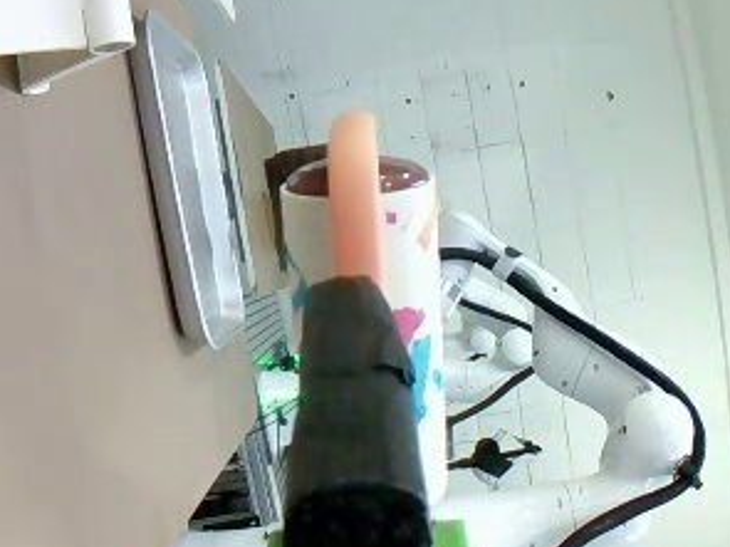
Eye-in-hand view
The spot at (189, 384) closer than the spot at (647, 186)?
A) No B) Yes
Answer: B) Yes
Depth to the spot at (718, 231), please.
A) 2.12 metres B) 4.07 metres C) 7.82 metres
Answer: B) 4.07 metres
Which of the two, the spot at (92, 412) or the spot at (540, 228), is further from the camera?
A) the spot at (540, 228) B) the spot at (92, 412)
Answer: A) the spot at (540, 228)
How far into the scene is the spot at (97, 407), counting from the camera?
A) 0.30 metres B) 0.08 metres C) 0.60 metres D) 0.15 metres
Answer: C) 0.60 metres
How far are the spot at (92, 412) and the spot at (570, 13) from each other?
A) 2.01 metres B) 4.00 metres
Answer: B) 4.00 metres
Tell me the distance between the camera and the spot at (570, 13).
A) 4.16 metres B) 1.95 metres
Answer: A) 4.16 metres
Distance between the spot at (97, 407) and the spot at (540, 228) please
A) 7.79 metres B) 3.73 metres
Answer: B) 3.73 metres
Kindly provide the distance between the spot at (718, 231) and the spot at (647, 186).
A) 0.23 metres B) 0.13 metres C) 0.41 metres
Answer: C) 0.41 metres
